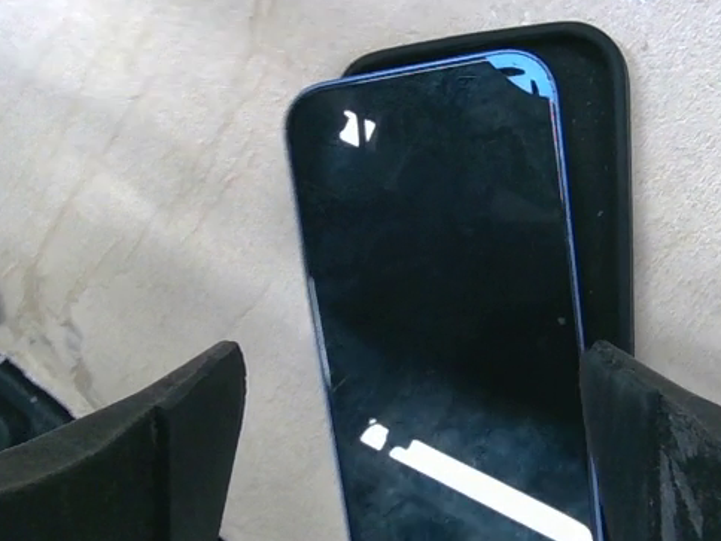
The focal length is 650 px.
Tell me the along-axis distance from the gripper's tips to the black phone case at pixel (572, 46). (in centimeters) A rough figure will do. 6 cm
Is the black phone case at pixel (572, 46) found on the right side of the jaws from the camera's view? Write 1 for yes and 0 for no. 1
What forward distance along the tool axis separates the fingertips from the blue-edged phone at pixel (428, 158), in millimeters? 43 mm
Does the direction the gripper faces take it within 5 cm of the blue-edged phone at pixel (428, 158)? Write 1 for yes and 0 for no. 1
